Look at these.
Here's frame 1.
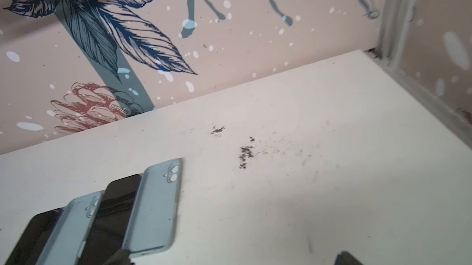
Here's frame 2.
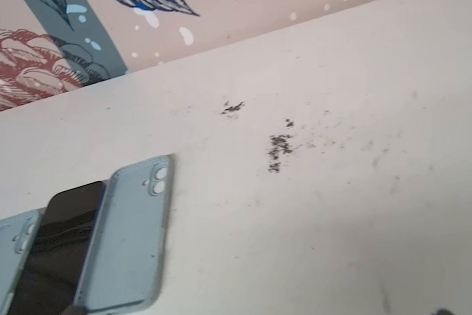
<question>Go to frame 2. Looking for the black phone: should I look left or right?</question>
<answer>Left</answer>
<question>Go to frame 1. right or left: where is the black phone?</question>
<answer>Left</answer>
